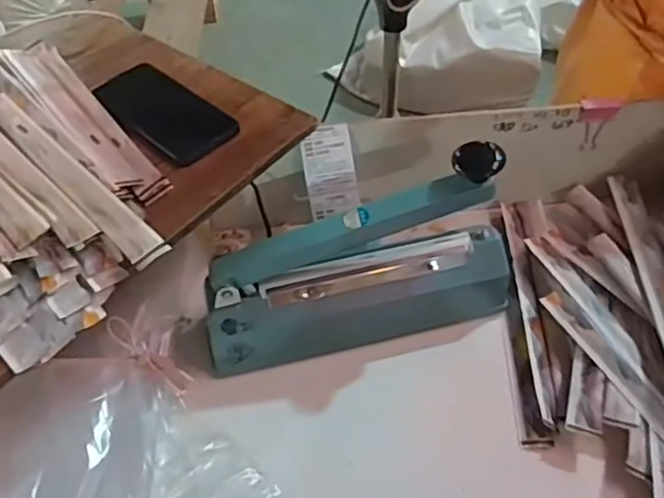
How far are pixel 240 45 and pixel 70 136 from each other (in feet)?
5.14

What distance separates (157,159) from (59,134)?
93 mm

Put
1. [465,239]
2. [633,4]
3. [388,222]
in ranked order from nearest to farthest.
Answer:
[388,222] < [465,239] < [633,4]

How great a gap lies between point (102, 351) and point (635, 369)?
507 mm

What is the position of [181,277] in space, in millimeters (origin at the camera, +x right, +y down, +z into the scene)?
(-163, 31, 694)

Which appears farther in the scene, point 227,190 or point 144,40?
point 144,40

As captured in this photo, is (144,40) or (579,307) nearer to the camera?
(579,307)

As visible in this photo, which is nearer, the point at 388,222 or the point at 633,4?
the point at 388,222

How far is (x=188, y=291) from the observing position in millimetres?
688

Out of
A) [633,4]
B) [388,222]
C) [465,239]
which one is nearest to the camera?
[388,222]

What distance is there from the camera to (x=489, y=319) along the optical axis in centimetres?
68.7

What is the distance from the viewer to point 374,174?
0.71 metres

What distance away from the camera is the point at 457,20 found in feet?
5.26

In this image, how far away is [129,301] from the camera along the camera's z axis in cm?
65.1

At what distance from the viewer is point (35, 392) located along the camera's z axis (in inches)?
24.38

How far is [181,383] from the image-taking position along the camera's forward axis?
61.1cm

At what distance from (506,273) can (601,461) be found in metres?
0.19

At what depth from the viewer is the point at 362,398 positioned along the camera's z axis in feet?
2.02

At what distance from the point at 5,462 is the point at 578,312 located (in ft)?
1.81

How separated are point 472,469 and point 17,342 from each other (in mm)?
396

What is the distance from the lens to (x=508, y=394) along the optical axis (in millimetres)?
626

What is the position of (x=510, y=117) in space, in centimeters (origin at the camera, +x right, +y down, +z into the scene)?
(19.2, -14.2, 68.9)

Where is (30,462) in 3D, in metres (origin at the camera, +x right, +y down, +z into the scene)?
(-0.264, 0.187, 0.566)
